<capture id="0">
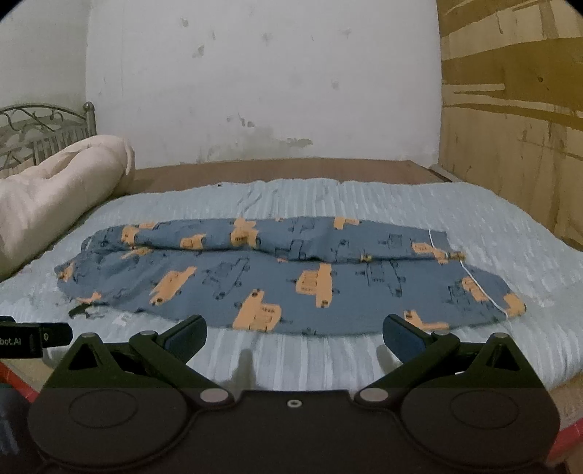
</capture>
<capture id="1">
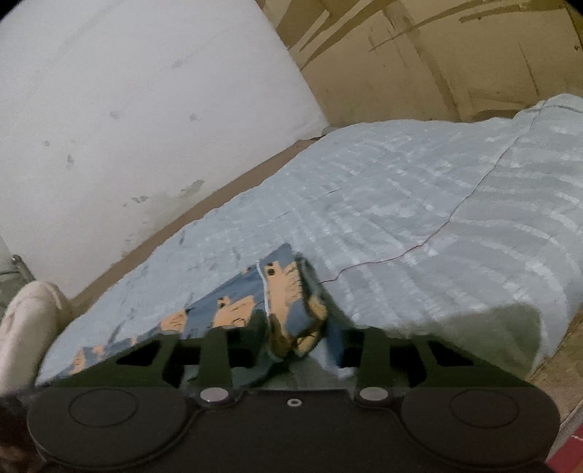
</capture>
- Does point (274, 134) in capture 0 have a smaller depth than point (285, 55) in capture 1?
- no
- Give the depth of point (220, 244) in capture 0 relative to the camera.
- about 0.38 m
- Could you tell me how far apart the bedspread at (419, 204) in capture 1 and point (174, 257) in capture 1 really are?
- about 0.45 m
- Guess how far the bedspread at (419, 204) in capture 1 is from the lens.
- about 0.23 m
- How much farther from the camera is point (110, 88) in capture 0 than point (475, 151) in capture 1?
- 1.07 m
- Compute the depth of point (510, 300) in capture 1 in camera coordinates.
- about 0.11 m
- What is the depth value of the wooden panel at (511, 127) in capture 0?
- about 0.66 m
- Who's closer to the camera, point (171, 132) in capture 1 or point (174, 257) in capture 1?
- point (174, 257) in capture 1
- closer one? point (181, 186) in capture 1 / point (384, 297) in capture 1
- point (384, 297) in capture 1
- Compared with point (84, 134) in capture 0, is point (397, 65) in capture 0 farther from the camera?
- no
